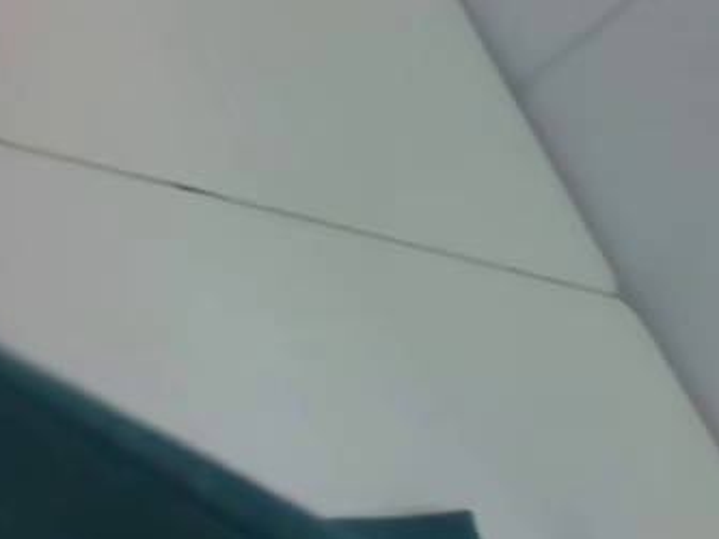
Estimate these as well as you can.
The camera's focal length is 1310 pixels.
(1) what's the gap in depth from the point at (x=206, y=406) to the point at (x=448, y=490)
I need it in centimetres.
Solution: 10.1
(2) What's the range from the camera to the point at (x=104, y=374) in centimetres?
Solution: 45.7
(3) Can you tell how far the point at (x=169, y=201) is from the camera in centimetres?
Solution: 55.8
